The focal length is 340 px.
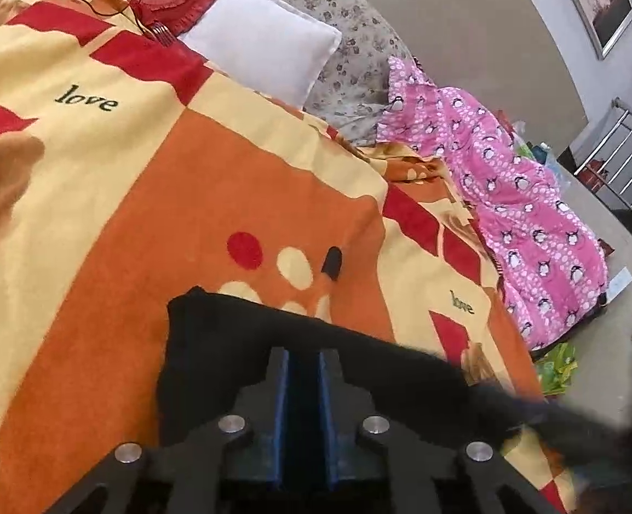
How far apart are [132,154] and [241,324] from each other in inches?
6.31

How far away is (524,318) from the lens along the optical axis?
80.5 centimetres

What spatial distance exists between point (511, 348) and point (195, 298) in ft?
1.642

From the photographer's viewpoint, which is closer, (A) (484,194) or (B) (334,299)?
(B) (334,299)

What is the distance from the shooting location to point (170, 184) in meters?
0.212

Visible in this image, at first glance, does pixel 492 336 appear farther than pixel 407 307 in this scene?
Yes

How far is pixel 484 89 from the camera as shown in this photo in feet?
4.711

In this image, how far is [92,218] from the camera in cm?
15.4

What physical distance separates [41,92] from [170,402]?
245 mm

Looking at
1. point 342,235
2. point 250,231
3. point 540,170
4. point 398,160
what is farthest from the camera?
point 540,170

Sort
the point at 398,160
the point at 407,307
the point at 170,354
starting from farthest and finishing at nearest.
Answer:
the point at 398,160 → the point at 407,307 → the point at 170,354

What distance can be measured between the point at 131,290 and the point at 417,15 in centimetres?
154.8

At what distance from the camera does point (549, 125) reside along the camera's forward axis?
1.674 m

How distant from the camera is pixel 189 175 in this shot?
0.754ft

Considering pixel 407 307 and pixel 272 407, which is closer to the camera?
pixel 272 407

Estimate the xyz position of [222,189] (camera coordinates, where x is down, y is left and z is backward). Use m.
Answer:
(-0.051, 0.070, -0.242)

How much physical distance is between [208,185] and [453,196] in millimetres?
830

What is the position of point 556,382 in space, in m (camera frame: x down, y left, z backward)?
(0.632, -1.265, -1.344)

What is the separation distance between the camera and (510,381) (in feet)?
1.306

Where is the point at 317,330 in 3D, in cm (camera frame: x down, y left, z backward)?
(2.9, -0.1, -13.2)

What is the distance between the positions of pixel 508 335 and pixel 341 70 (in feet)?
2.922

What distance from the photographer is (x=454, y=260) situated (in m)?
0.483

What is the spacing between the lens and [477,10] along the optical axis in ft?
3.738
